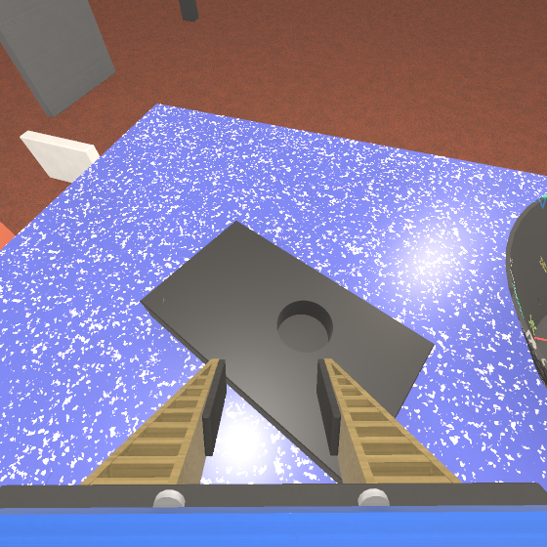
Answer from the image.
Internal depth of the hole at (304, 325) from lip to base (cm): 1.5 cm
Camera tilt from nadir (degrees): 34°
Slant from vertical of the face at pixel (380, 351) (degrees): 90°
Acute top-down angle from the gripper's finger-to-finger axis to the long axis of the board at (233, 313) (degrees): 39°
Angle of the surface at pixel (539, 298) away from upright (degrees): 39°
